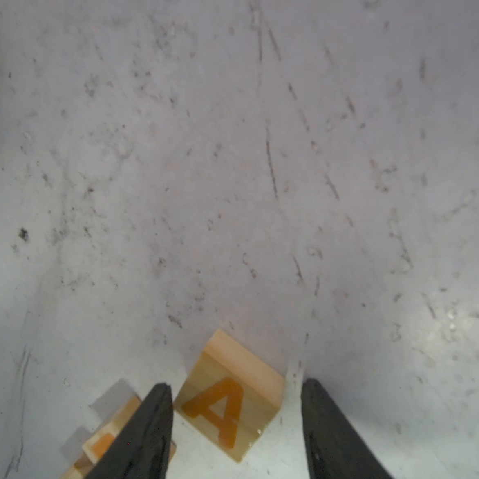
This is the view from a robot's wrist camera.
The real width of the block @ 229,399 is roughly 2.9 centimeters.
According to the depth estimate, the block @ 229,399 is 9.2 centimeters from the camera.
